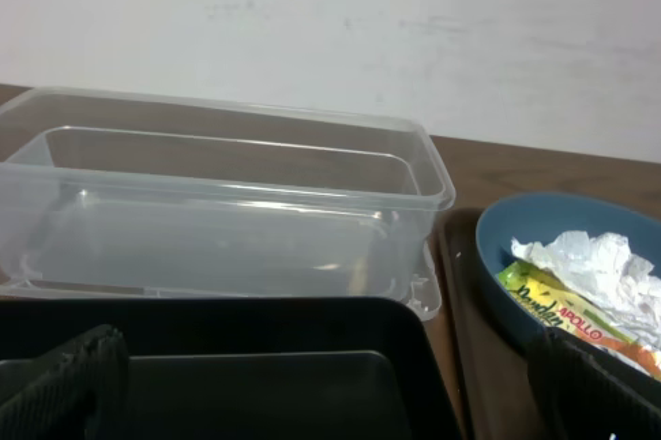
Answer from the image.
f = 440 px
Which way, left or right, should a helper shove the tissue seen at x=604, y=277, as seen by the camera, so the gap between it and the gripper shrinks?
left
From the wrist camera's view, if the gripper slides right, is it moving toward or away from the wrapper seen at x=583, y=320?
toward
